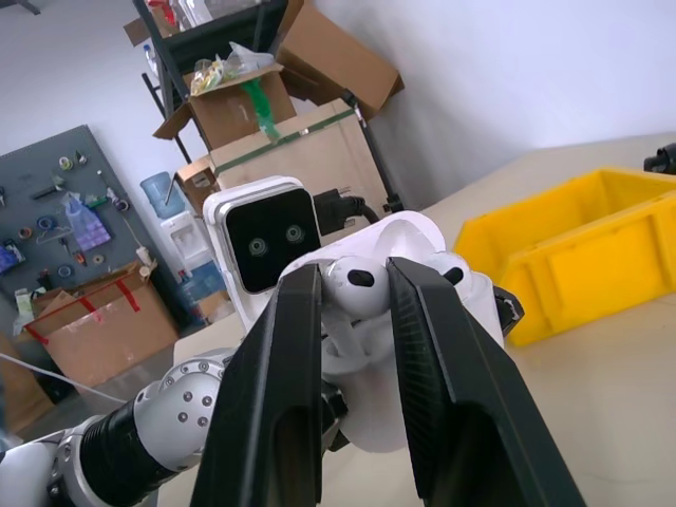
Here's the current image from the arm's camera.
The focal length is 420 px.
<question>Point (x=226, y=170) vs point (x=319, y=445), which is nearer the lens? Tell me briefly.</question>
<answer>It looks like point (x=319, y=445) is nearer.</answer>
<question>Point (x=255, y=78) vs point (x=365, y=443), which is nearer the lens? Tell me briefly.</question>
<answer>It looks like point (x=365, y=443) is nearer.</answer>
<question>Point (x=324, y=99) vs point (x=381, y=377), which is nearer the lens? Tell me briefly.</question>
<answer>It looks like point (x=381, y=377) is nearer.</answer>
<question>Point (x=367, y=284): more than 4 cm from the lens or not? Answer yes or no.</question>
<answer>Yes.</answer>
